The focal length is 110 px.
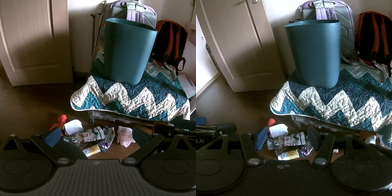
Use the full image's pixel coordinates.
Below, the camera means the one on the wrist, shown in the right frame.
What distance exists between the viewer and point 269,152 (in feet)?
2.33

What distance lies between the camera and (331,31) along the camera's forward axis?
316 millimetres

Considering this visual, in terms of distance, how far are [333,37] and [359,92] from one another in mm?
268

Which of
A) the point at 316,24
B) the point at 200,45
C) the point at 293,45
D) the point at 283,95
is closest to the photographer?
the point at 316,24

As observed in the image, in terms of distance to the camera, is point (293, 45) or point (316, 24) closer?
point (316, 24)

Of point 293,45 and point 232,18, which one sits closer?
point 293,45

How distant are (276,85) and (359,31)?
91.8 centimetres

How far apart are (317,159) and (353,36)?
2.301 ft

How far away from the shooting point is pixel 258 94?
1226 mm

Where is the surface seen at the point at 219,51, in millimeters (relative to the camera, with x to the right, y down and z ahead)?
(-793, -514, 938)

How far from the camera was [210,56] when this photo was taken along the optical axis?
175.5cm

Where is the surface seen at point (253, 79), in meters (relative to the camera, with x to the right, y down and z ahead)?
(-0.437, -0.203, 1.163)

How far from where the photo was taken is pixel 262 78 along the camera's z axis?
1132 millimetres

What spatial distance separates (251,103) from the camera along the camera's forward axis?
3.758 feet

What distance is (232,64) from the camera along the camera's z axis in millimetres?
1052

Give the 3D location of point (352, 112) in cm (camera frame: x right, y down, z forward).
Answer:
(26.7, 6.4, 45.8)

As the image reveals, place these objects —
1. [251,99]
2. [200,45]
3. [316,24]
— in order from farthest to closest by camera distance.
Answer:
[200,45] → [251,99] → [316,24]

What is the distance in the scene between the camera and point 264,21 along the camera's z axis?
719 millimetres

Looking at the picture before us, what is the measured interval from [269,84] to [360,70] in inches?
35.42

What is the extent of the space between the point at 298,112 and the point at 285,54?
2.011ft

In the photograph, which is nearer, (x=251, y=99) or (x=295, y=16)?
(x=295, y=16)

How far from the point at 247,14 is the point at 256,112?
902 mm

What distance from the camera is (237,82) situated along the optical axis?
1.23 m
